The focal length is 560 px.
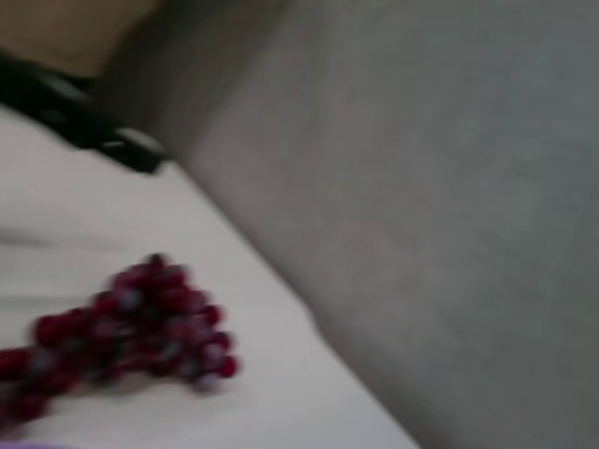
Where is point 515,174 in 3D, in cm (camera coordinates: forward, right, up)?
(55.9, 20.5, 5.0)

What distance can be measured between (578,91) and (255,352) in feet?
1.263

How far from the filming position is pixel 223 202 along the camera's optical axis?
2.580ft

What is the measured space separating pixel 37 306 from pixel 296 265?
34.7cm

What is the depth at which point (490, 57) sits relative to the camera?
23.02 inches

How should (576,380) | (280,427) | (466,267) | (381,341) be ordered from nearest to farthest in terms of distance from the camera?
(280,427)
(576,380)
(466,267)
(381,341)

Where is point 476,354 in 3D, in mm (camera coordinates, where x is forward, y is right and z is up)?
(564, 169, -127)

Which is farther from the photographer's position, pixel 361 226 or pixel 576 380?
pixel 361 226

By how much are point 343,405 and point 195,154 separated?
44.6 centimetres

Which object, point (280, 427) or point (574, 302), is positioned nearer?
point (280, 427)

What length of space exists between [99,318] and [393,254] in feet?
1.160

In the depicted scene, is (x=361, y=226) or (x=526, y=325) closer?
(x=526, y=325)

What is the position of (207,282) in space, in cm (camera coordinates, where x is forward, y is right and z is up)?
(57.9, -10.1, -5.8)

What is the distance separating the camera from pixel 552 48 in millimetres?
549

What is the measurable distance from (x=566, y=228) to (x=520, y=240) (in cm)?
4.2

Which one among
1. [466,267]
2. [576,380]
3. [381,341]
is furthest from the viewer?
[381,341]

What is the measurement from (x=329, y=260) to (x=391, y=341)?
12.1 centimetres

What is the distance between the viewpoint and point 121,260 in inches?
20.56

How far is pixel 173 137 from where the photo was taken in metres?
0.860

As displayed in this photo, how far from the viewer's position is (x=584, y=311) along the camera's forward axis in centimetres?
51.2

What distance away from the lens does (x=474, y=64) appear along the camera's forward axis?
1.950ft

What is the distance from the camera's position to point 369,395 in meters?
0.575

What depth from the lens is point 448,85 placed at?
609mm
